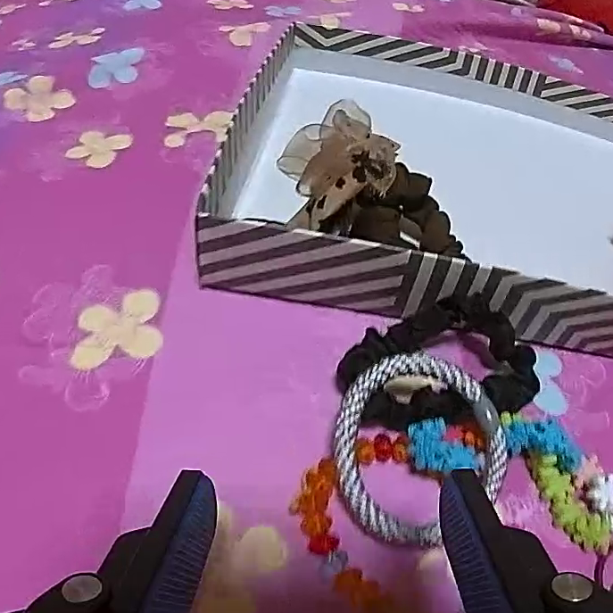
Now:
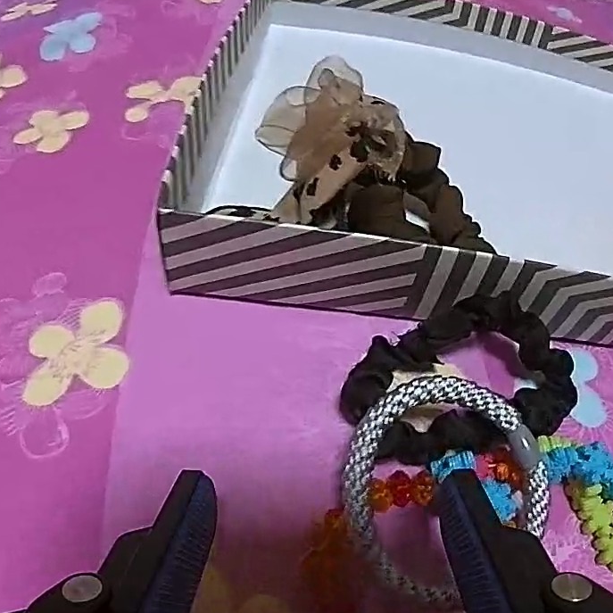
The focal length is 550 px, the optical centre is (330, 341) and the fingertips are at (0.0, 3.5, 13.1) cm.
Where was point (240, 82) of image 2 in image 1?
[266, 117]
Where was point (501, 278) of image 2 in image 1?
[474, 281]
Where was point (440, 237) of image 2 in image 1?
[427, 251]
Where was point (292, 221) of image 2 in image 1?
[303, 228]
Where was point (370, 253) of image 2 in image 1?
[365, 257]
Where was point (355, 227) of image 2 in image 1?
[355, 237]
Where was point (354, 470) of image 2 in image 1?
[344, 430]
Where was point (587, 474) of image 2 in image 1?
[542, 444]
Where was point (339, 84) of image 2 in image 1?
[350, 123]
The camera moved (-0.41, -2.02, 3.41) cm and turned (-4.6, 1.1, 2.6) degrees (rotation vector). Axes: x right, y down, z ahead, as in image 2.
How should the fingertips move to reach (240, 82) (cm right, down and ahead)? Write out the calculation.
Match in image 1: (266, 117)
Lens distortion: too large to triangulate
Estimated depth ≈ 23.8 cm
Right of the camera ≈ -4.3 cm
Down from the camera ≈ -12.3 cm
Offset = (right, down, depth) - fingertips = (-4.3, -12.3, 23.8) - (0.0, 3.5, 13.1) = (-4.3, -15.8, 10.7) cm
Between the fingers? no
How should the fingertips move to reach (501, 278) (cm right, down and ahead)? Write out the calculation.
Match in image 1: (474, 281)
Lens distortion: small
With the camera's turn undone = (474, 281) rotated by (4.6, -1.1, -2.6) degrees = (461, 230)
Disparity in y = 230 - 278 = -48 px
Pixels from centre = 230 - 341 = -111 px
Depth = (focal length * move down - pixels from centre * move ahead) / disparity = (550 * (-2.02) - (-111) * 3.41) / (-48) = (-1111 - (-378.51)) / (-48) = -732.49 / (-48) = 15.3 cm
Right of the camera ≈ 4.9 cm
Down from the camera ≈ -1.8 cm
Offset = (right, down, depth) - fingertips = (4.9, -1.8, 15.3) - (0.0, 3.5, 13.1) = (4.9, -5.3, 2.2) cm
Between the fingers? no
